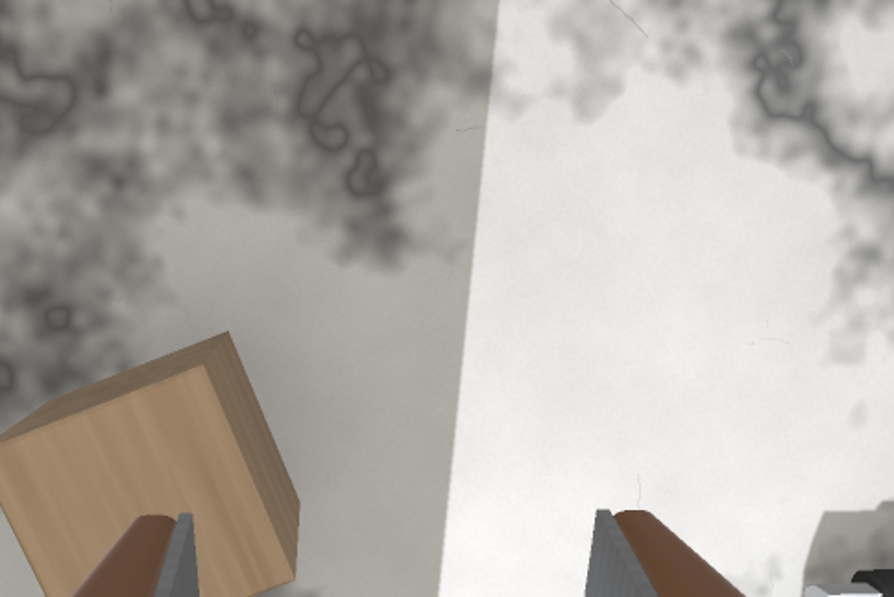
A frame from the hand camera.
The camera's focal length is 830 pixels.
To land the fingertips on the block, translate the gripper 45 millimeters to the left, 2 millimeters up and 25 millimeters forward.
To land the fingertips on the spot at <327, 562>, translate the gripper 12 millimeters to the left, 48 millimeters down and 63 millimeters forward.
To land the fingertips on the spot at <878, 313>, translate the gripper 128 millimeters to the right, 14 millimeters up and 80 millimeters forward.
